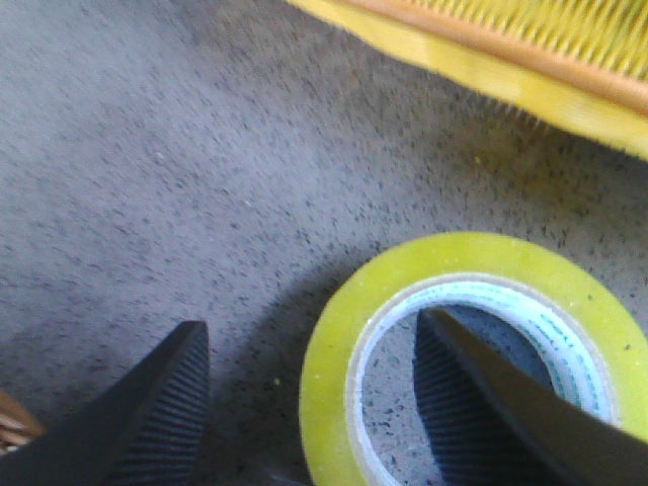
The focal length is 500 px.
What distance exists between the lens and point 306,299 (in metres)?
0.214

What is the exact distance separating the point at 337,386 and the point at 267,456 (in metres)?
0.065

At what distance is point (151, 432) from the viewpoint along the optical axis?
7.3 cm

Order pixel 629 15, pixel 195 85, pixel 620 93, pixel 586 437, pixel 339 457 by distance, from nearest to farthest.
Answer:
pixel 586 437 < pixel 339 457 < pixel 620 93 < pixel 629 15 < pixel 195 85

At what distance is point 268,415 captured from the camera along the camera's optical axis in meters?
0.201

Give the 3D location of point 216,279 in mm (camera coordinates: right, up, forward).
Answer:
(-48, -25, 220)

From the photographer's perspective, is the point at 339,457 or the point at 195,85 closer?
the point at 339,457

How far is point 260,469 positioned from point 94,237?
0.126 metres

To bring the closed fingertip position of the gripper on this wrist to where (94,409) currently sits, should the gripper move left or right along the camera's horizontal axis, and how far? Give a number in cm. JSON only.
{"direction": "left", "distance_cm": 3.4}

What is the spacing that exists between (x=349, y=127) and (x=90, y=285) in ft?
0.451

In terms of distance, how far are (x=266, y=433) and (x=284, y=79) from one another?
161 millimetres

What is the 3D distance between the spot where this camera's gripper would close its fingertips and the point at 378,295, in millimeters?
50

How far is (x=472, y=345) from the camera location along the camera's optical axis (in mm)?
95

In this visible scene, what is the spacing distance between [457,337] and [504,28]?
151 mm

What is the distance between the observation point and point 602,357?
0.499 feet

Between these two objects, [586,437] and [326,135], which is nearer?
[586,437]

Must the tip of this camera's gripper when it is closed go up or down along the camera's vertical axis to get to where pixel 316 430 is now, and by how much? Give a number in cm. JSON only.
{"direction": "down", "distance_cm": 2.8}

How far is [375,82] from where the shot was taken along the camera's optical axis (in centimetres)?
24.0

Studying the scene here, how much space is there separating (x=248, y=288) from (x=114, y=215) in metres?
0.074

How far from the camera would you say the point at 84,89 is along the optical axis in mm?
256

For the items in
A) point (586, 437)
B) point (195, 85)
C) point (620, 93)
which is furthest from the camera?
point (195, 85)

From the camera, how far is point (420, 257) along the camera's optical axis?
0.165m

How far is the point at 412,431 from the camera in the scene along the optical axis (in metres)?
0.194

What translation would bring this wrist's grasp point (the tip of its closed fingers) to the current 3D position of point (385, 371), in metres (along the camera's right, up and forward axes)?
(0.025, -0.027, 0.085)

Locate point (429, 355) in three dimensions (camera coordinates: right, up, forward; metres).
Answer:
(0.022, -0.027, 0.103)

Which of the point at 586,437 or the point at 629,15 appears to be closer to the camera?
the point at 586,437

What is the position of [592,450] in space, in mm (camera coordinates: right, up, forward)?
(33, -28, 62)
